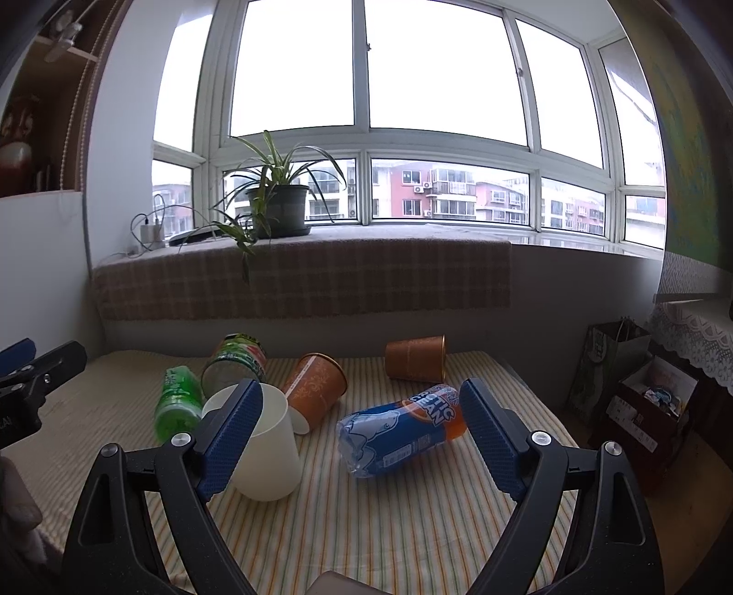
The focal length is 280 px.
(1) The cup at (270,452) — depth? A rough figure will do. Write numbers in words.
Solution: seven inches
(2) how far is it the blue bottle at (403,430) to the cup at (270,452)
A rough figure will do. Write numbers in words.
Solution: five inches
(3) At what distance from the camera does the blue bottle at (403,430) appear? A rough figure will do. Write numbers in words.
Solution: nine inches
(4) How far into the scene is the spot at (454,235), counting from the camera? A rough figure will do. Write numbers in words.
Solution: twenty-one inches
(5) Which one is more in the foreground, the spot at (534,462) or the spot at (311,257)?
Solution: the spot at (534,462)
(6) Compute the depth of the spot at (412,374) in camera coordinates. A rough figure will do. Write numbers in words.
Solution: fifteen inches
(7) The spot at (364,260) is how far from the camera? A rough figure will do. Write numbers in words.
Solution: nineteen inches
